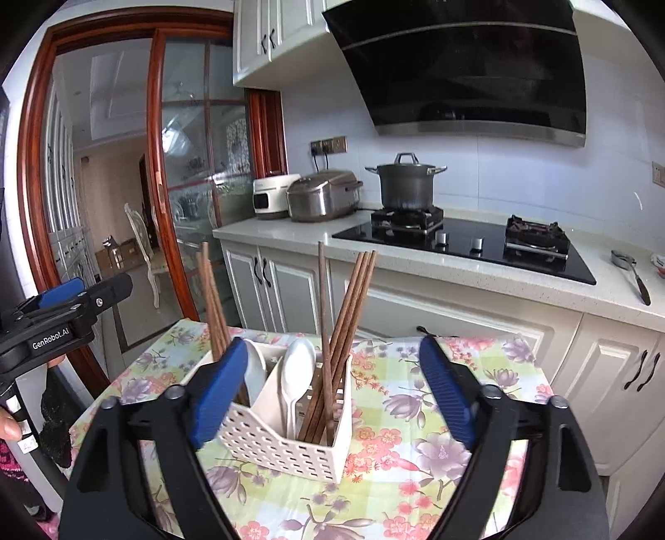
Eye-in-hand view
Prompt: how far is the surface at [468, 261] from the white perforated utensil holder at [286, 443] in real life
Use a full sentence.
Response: The surface at [468, 261] lies at a distance from the white perforated utensil holder at [286, 443] of about 54.4 cm.

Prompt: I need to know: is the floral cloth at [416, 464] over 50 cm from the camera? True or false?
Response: false

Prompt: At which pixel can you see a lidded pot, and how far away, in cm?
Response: [406, 182], 77.7 cm

